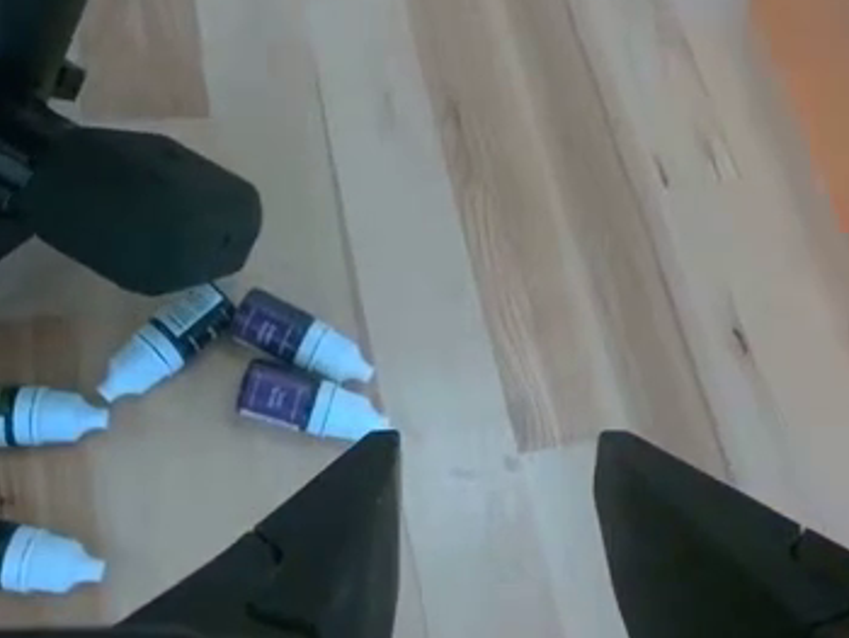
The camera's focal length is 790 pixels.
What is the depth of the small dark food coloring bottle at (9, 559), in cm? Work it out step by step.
True size ≈ 1.7 cm
Endpoints: (5, 589), (14, 524)
Apparent size = √((14 − 5)² + (589 − 524)²) = 66 px
Depth = focal length × true size / apparent size = 790 × 1.7 / 66 = 20.3 cm
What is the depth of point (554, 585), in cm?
25.9
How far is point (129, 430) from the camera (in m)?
0.250
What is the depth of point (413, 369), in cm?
27.8
